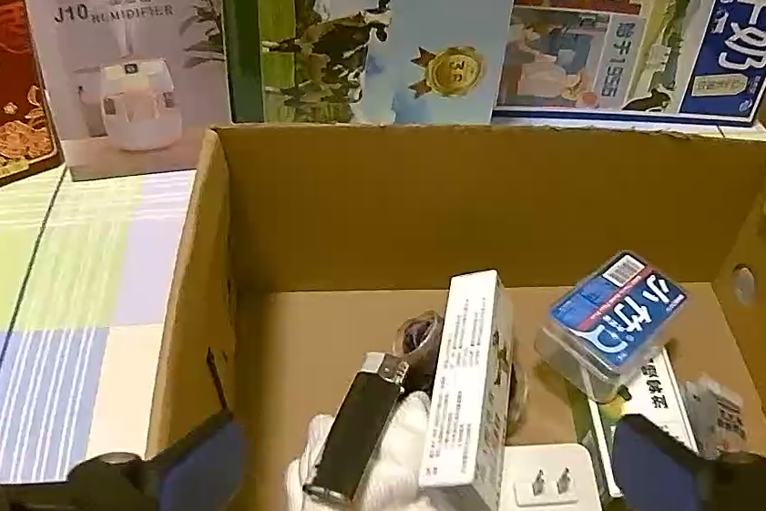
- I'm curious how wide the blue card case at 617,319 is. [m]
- 0.056 m
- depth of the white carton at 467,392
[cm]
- 30.9 cm
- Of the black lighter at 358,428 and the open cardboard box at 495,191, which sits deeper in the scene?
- the open cardboard box
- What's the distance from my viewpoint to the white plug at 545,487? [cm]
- 31.2 cm
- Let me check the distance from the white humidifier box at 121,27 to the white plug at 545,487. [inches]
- 14.6 in
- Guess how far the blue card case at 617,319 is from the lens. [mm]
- 347 mm
